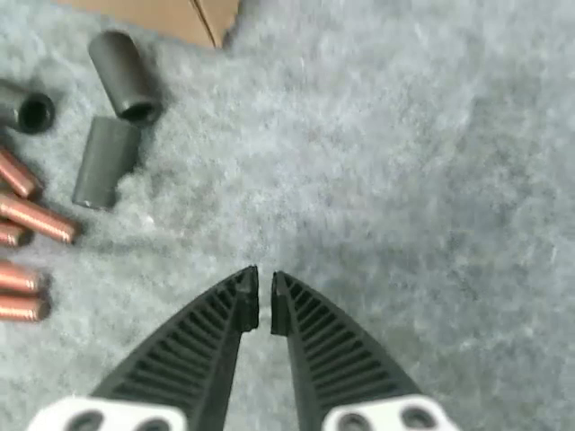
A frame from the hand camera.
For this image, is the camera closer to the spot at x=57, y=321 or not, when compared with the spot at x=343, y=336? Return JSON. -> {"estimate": false}
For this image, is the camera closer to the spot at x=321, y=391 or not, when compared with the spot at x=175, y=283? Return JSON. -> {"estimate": true}
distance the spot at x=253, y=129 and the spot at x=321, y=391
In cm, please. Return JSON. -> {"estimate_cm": 11}
